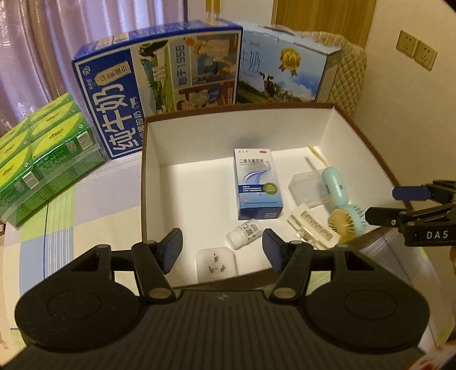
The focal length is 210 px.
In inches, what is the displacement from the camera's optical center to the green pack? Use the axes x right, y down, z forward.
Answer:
[-12.3, -1.5, 10.7]
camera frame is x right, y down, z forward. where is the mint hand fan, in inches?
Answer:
[7.0, 1.7, 11.0]
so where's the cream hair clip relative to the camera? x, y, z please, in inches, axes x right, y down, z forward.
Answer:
[5.3, 2.7, 11.3]
